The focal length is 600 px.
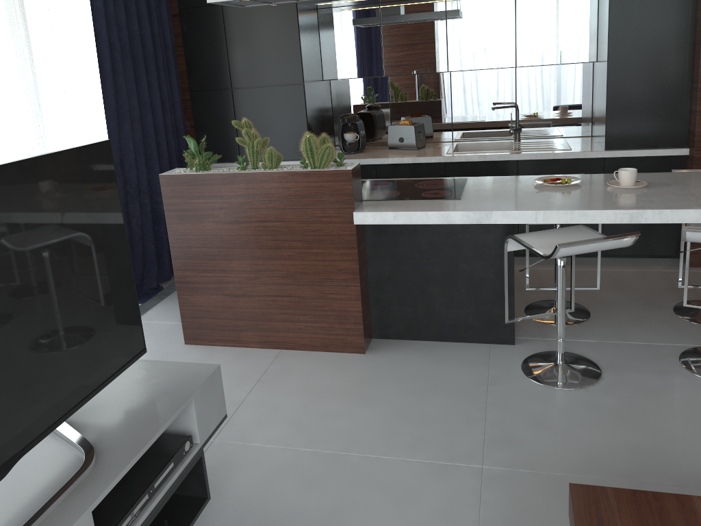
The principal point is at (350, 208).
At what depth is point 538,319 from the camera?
10.9 ft

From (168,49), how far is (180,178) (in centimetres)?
175

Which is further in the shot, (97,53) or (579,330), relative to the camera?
(97,53)

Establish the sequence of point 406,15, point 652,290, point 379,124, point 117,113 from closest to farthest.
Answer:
point 652,290 < point 117,113 < point 406,15 < point 379,124

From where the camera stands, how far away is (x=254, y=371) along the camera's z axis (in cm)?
301

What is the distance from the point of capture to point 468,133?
15.9 ft

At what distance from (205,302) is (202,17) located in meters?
2.27

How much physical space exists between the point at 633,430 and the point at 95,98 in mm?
3362

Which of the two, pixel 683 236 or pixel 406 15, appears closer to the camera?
pixel 683 236

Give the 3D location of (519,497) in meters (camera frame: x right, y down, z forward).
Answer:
(0.57, 0.97, 2.04)

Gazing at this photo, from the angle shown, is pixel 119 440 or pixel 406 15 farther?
pixel 406 15

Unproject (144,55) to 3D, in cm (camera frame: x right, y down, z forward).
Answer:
(-143, -106, 418)

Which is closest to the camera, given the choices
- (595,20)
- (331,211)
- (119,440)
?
(119,440)

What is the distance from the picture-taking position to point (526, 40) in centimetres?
439

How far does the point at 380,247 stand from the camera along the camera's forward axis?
3.12 meters

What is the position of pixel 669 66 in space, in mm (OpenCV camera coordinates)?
(1998, -894, 3783)

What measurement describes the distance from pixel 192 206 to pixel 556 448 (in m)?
2.03

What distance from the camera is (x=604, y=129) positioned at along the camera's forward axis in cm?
403

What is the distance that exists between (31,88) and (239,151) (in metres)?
1.68

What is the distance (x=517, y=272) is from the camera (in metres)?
4.06

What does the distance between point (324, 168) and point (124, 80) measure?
1.76 m

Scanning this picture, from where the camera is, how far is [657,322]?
10.5ft

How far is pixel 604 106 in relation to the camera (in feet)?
13.1
